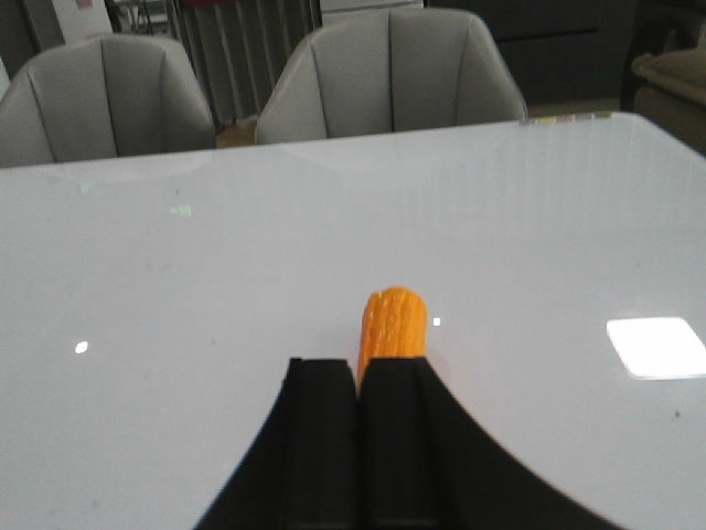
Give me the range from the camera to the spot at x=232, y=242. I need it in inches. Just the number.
23.6
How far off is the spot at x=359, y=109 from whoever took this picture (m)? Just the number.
1.046
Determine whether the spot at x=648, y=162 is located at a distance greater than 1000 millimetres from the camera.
No
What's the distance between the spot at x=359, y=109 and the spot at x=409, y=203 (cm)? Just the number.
46.1
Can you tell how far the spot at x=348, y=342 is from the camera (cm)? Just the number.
42.1
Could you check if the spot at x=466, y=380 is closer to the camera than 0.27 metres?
No
